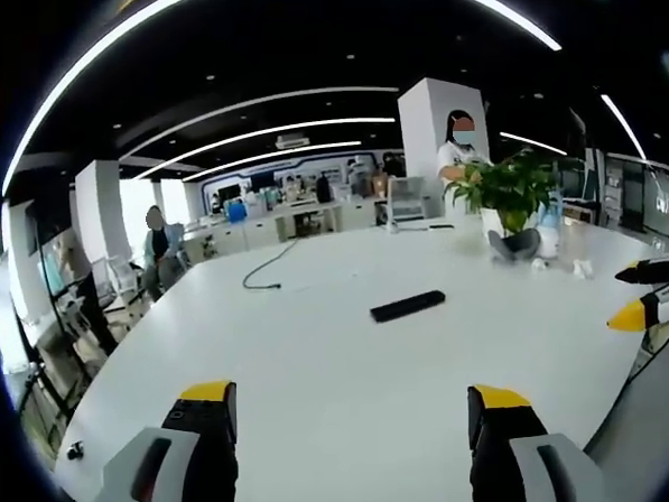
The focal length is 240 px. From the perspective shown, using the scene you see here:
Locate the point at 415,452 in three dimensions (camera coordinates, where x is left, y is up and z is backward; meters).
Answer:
(-0.074, -0.194, -0.158)

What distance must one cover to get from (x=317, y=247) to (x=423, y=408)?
2.632 ft

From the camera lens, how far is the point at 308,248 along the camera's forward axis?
0.977 metres

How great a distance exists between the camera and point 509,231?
594 mm

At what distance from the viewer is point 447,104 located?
8.450 feet

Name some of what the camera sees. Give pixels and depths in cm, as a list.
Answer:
- slim black rectangular remote control (407, 306): 41.6 cm

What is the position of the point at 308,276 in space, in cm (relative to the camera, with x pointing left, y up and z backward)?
(7.4, -7.1, -67.2)

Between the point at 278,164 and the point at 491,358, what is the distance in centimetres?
566.5

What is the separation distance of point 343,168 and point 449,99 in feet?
10.675

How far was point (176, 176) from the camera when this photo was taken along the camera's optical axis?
481.7 centimetres

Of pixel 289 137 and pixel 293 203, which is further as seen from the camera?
pixel 289 137

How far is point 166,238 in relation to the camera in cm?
234.4

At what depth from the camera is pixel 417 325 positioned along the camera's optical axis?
36.7 centimetres

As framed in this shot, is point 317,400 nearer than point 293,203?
Yes

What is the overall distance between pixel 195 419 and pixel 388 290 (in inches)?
18.96

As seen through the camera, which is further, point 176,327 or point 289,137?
point 289,137

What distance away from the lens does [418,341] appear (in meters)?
0.328

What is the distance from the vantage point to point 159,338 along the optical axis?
433mm
